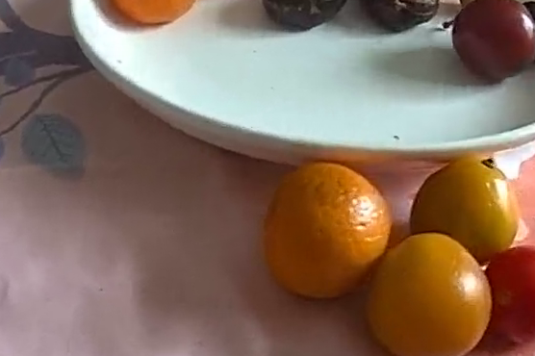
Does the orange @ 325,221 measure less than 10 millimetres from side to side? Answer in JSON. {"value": false}
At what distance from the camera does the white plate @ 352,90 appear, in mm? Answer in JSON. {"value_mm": 252}
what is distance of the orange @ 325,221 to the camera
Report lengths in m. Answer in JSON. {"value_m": 0.167}
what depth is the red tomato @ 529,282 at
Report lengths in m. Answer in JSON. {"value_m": 0.170}
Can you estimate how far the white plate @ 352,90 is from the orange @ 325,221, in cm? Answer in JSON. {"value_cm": 10.4}
